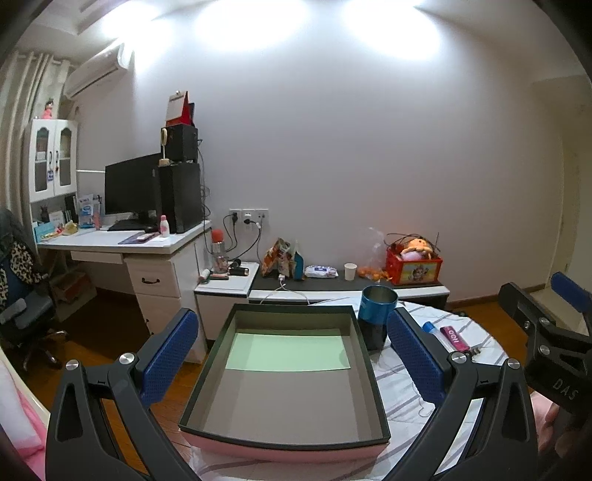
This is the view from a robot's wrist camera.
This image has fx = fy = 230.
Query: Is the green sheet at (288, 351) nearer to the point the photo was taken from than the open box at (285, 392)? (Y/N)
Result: N
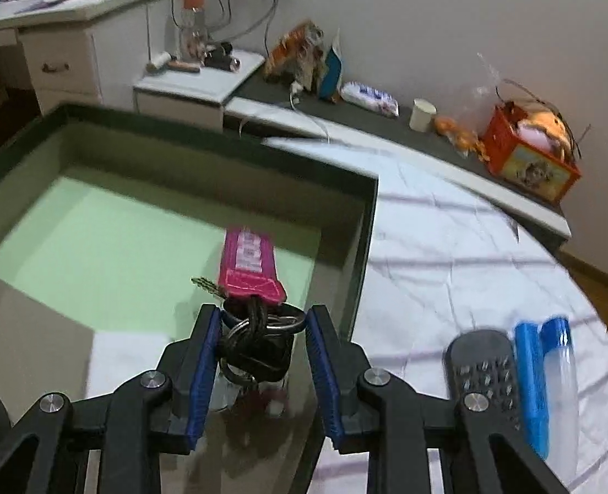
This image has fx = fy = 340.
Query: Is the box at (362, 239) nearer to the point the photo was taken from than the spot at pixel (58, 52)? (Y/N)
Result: Y
